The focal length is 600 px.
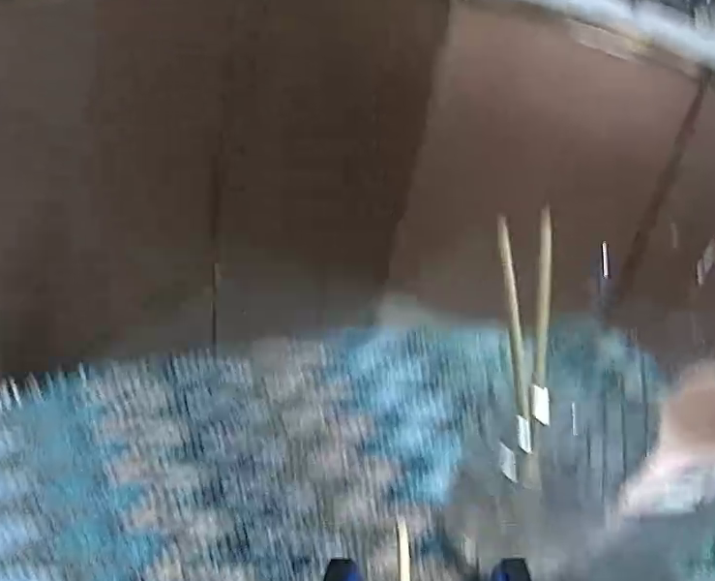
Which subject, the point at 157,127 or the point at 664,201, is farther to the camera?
the point at 664,201

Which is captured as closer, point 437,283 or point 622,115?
point 622,115

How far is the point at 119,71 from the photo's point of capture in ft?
1.315

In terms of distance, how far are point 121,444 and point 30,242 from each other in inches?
6.37

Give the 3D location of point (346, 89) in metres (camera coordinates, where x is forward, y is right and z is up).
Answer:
(0.759, -0.019, 0.268)

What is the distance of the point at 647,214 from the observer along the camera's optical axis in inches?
38.12

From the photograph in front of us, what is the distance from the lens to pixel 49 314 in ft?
1.384

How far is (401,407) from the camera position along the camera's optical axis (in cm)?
41.1

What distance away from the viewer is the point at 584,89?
0.935 meters

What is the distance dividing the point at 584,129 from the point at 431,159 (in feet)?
0.965

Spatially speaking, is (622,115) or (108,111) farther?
(622,115)

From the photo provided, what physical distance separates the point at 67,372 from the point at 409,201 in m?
0.828

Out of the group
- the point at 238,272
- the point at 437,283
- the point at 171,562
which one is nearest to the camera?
the point at 171,562

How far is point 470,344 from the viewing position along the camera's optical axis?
1.594 feet

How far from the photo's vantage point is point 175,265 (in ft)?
1.858

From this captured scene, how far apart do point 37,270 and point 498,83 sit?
843 millimetres

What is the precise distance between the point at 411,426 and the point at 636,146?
0.776 metres

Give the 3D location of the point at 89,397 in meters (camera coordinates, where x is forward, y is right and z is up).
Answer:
(0.380, -0.188, -0.065)

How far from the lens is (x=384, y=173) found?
100.9 cm

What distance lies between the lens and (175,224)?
1.784 ft

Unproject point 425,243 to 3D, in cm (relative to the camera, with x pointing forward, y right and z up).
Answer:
(119.7, 13.4, 9.6)

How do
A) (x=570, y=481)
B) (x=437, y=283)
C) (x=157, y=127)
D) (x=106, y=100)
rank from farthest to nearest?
1. (x=437, y=283)
2. (x=157, y=127)
3. (x=106, y=100)
4. (x=570, y=481)

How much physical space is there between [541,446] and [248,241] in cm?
49.2
